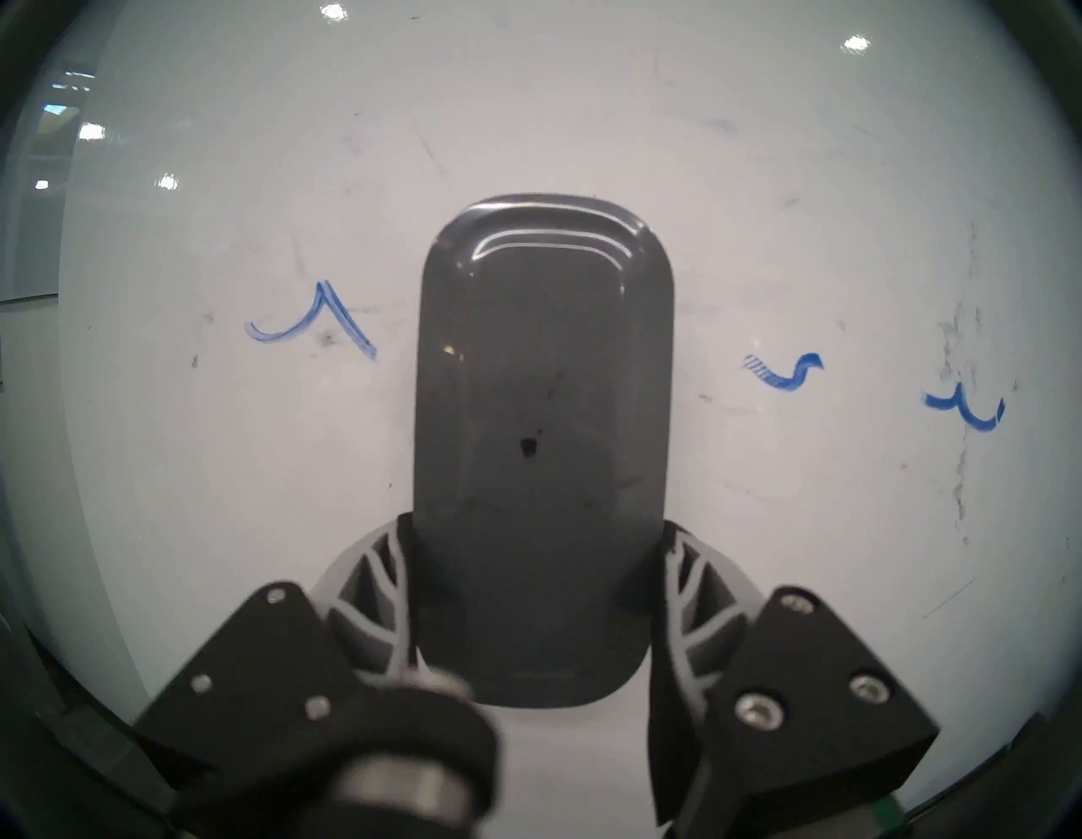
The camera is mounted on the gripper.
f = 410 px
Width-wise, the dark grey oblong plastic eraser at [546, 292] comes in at 0.06 m.
